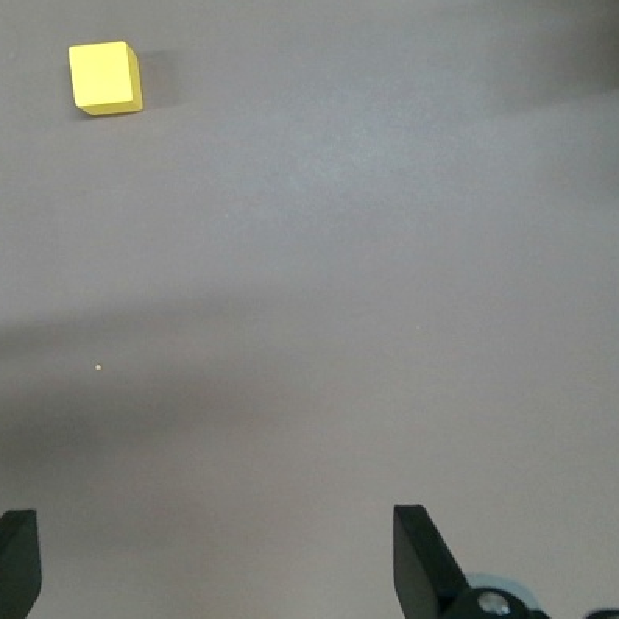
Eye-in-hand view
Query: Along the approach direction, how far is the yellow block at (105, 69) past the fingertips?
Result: approximately 36.5cm
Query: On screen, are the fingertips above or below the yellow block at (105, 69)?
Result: below
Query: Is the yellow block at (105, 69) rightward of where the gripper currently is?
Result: no
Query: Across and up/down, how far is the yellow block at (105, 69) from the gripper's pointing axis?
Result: left: 11.2cm and up: 21.0cm
